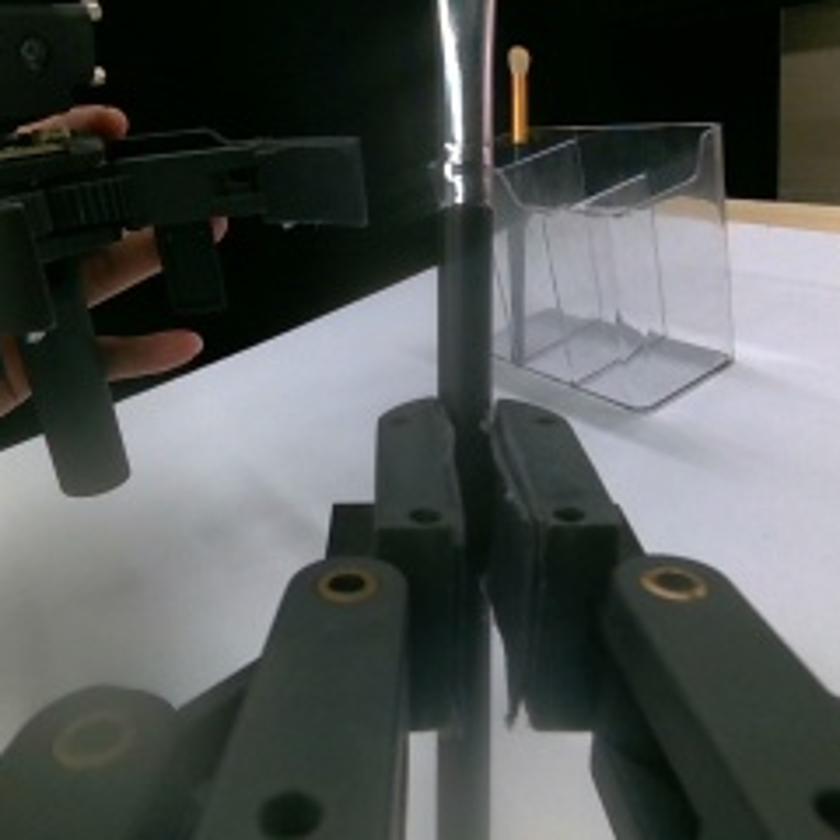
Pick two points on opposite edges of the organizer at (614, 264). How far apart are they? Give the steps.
Physical span ≈ 12.0 cm
Opposite edges: (614, 127), (614, 400)
Span in pixels = 400 − 127 = 273 px
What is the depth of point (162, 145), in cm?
23.6
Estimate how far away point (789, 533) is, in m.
0.229
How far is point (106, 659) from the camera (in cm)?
26.6
